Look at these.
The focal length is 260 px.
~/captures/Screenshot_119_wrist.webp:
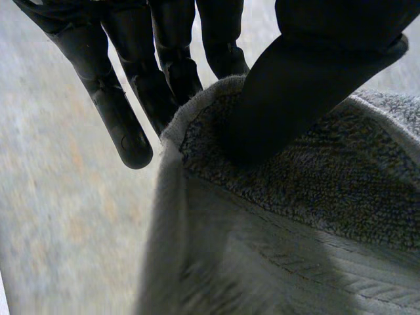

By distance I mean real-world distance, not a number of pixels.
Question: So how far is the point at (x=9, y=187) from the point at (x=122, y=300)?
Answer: 39.6 cm

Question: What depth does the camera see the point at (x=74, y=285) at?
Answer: 60.9 cm

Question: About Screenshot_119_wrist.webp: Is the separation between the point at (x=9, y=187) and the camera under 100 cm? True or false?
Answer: true

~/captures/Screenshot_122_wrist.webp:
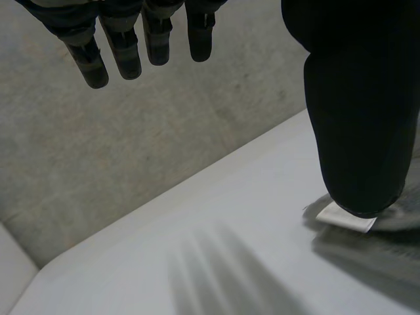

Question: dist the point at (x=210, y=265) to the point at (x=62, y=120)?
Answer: 49.2 cm

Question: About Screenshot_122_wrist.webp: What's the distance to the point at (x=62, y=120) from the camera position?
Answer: 60.4 cm

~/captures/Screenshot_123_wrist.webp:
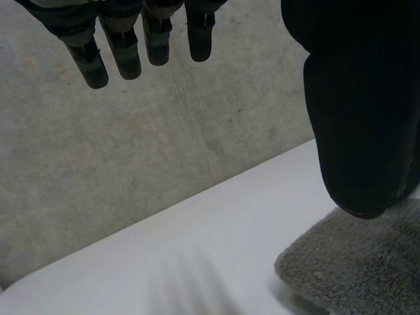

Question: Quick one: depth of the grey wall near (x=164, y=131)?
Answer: 67.1 cm

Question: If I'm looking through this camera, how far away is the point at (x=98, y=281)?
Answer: 48.6 cm

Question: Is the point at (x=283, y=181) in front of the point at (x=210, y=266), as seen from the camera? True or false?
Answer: false

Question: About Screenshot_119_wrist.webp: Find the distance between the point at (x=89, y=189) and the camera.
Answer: 66.2 cm

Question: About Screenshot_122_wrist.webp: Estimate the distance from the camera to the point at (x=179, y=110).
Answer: 67.5 cm

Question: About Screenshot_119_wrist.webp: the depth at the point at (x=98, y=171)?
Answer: 67.5 cm

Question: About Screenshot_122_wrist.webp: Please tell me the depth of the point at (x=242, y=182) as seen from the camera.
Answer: 53.1 cm

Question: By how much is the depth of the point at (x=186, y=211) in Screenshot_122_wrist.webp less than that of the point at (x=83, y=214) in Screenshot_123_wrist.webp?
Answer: 10.3 cm

